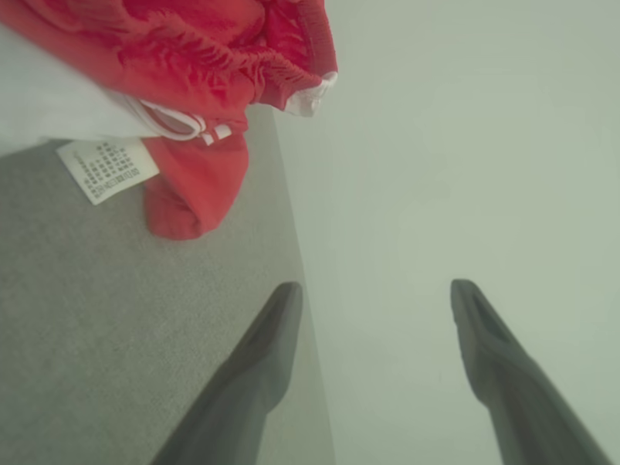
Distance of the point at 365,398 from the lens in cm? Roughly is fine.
92 cm.
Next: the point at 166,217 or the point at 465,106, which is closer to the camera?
The point at 166,217.
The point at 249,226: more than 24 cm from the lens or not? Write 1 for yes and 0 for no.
1
